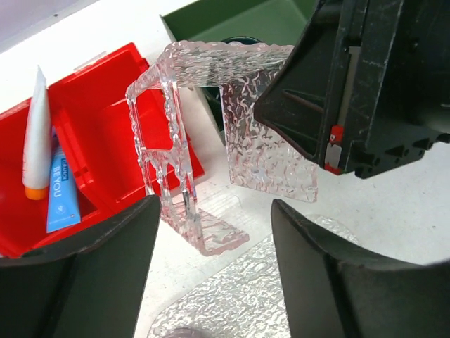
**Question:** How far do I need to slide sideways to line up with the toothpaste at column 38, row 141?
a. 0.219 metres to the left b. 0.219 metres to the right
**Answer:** a

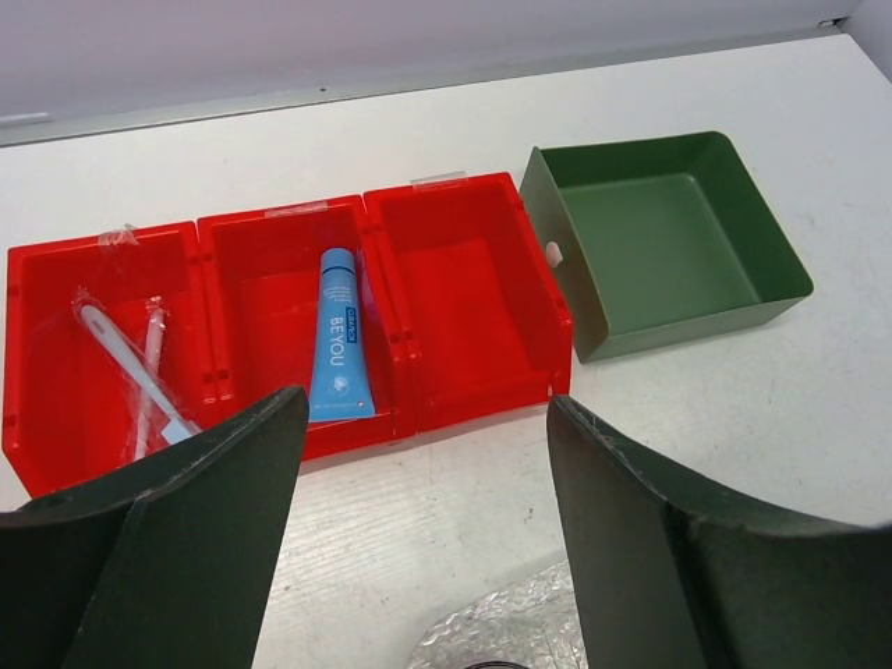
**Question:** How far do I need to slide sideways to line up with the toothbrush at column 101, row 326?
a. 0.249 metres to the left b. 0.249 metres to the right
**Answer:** a

